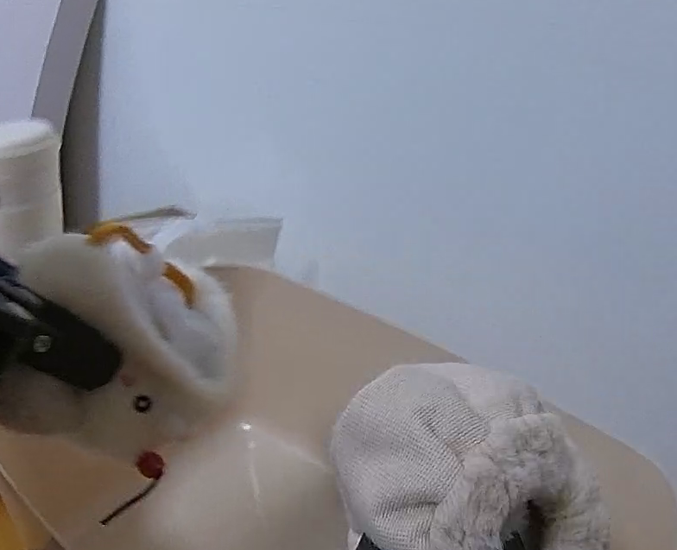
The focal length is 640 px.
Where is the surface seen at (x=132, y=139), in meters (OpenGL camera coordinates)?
(-0.206, 0.140, -0.613)

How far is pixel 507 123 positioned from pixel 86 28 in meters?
0.439

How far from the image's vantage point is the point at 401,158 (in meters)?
0.432

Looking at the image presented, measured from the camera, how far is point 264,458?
40.3 centimetres

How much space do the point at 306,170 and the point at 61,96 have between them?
0.968 ft

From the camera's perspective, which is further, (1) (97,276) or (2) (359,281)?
(2) (359,281)

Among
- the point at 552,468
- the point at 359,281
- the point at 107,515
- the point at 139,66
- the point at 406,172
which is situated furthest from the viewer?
the point at 139,66

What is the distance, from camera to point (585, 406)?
39.4cm

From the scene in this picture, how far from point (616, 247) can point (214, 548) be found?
292 millimetres

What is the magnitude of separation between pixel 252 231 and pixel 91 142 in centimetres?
31.1

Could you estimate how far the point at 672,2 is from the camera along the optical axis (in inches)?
11.55

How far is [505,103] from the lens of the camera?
37.4 centimetres

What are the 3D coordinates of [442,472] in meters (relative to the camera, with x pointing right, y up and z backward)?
(0.020, -0.038, -0.119)

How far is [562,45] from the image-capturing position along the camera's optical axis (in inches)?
13.42

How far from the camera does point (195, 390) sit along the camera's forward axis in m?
0.223

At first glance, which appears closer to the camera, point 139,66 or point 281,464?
point 281,464

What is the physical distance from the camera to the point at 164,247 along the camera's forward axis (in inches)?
17.11

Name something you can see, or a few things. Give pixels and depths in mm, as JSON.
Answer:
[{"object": "bin", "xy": [643, 481], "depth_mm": 266}]
